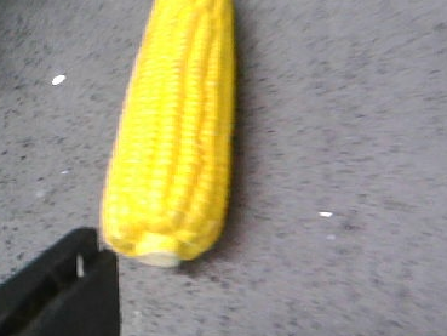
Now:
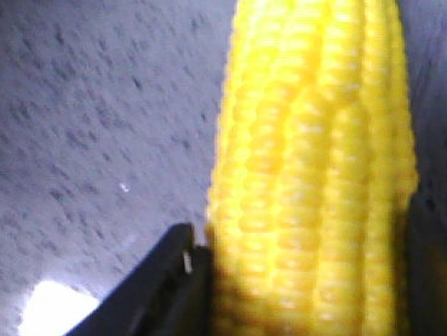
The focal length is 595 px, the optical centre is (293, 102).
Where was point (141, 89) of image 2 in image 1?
[70, 35]
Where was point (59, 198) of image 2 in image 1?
[20, 88]
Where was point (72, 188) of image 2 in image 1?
[28, 83]
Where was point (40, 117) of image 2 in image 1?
[8, 54]
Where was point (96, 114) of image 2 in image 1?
[43, 49]
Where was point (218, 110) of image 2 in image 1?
[116, 33]
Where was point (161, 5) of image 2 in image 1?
out of view
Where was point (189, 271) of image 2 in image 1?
on the gripper
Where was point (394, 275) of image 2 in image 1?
on the gripper
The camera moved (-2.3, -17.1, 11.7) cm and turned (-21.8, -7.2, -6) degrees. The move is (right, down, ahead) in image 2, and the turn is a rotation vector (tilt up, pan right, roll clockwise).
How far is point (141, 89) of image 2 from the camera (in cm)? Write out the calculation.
In image 1: (70, 35)
Lens distortion: small
Corrected for the turn = (70, 35) rotated by (21.8, 7.2, 6) degrees = (151, -232)
Shift in y = -232 − 89 = -321 px
Pixels from centre = -232 − 102 = -334 px
Depth = (focal length × move down − pixels from centre × move ahead) ÷ shift = (595 × (-17.1) − (-334) × 11.7) ÷ (-321) = (-10174.5 − (-3907.8)) ÷ (-321) = -6266.7 ÷ (-321) = 19.5 cm
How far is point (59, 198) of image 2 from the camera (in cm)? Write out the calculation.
In image 1: (20, 88)
Lens distortion: small
Corrected for the turn = (20, 88) rotated by (21.8, 7.2, 6) degrees = (101, -172)
Shift in y = -172 − 198 = -370 px
Pixels from centre = -172 − 102 = -274 px
Depth = (focal length × move down − pixels from centre × move ahead) ÷ shift = (595 × (-17.1) − (-274) × 11.7) ÷ (-370) = (-10174.5 − (-3205.8)) ÷ (-370) = -6968.7 ÷ (-370) = 18.8 cm
